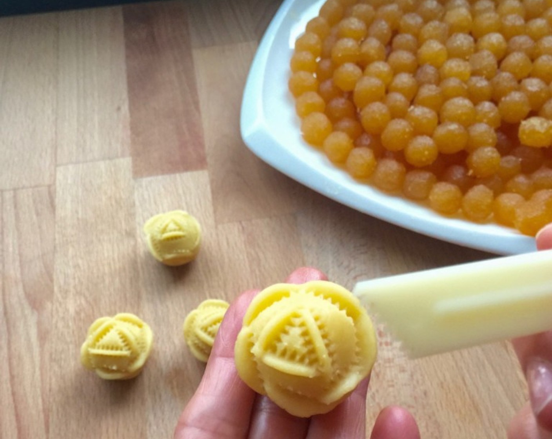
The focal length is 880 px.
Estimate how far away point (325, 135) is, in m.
0.356
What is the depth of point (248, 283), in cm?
34.1
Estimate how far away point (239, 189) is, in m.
0.367
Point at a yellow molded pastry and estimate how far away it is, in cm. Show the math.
Pixel: (305, 345)
Endpoints: (235, 359), (373, 333)
Apparent span = sqrt((373 - 235)^2 + (359 - 333)^2) = 140 px
Real span ≈ 4.0 cm
Distance = focal length * real span / apparent span = 880 * 4.0 / 140 = 25.1 cm
